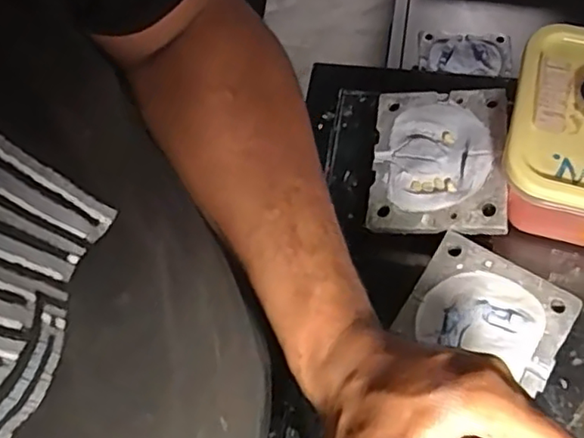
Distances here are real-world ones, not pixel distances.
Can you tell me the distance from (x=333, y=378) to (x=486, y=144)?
0.850 feet

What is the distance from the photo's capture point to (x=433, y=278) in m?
0.461

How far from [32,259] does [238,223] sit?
5.53 inches

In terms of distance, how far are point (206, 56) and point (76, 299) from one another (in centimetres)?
16.4

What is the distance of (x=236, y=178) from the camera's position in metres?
0.336

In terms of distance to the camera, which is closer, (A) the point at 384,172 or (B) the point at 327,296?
(B) the point at 327,296

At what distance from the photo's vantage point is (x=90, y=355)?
221mm

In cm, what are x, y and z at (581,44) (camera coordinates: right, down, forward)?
(24.4, -14.7, 46.5)

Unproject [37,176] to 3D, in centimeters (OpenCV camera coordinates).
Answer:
(-7.3, -1.4, 19.6)

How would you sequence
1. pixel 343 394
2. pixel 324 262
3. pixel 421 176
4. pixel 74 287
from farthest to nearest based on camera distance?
pixel 421 176 → pixel 324 262 → pixel 343 394 → pixel 74 287

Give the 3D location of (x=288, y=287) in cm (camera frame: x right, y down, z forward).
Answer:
(0.1, 3.4, 32.4)

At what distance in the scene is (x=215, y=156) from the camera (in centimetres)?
33.7

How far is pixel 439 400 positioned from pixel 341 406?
0.048m

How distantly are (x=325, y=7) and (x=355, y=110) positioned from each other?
121.0 centimetres

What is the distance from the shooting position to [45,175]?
0.197m

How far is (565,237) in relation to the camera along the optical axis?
0.480 metres

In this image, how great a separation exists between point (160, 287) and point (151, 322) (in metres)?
0.013

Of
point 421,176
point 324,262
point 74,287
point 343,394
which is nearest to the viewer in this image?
point 74,287

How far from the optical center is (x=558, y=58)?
0.465m

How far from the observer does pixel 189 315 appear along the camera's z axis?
0.265 m

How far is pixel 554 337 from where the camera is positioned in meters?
0.430

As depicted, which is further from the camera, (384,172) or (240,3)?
(384,172)

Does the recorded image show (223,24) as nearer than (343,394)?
No
